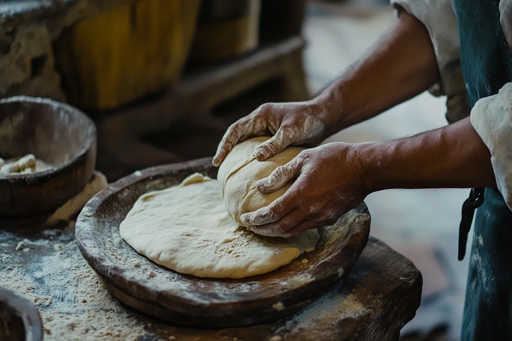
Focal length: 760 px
Along the camera's viewing axis, the dough ball is 107.0cm out.
The estimated depth of the round wooden tray at (207, 291) from the camera is 95.5cm.
From the viewpoint of this photo, the flattened dough round at (204, 235) is 107.4cm away.
The distance between the lens and the surface at (501, 60) is 102.1cm.
The surface at (430, 2) lies at roughly 118.9cm from the camera.
Measured from the camera, the farther of the surface at (496, 201) and the surface at (506, 136) is the surface at (496, 201).
